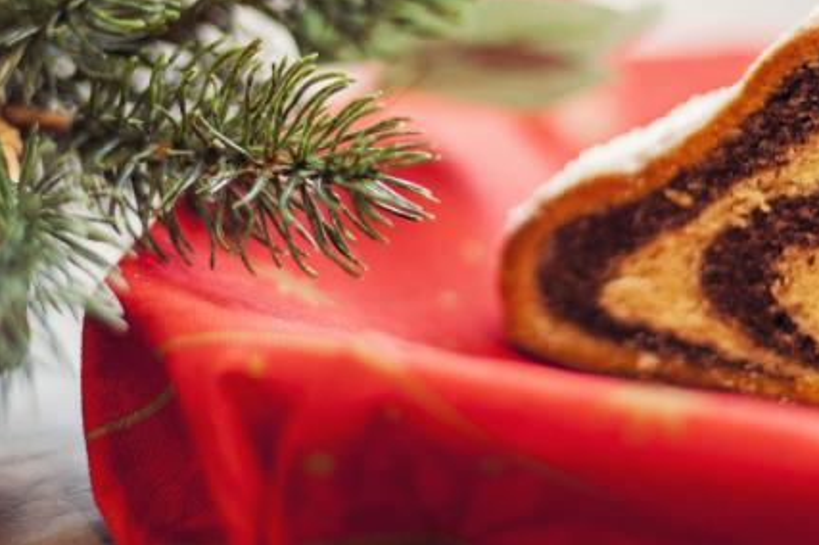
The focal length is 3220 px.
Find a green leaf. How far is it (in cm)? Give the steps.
Location: (520, 48)
Opposite edges: (384, 77), (655, 22)
Span in pixels = sqrt((655 - 384)**2 + (77 - 22)**2) = 277 px
Actual span ~ 5.7 cm
Depth = focal length * actual span / span in pixels = 3220 * 5.7 / 277 = 66.3 cm
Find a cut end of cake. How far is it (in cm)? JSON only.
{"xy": [804, 235], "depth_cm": 57.3}
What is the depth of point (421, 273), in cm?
61.0
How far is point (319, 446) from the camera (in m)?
0.51
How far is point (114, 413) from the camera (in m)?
0.54
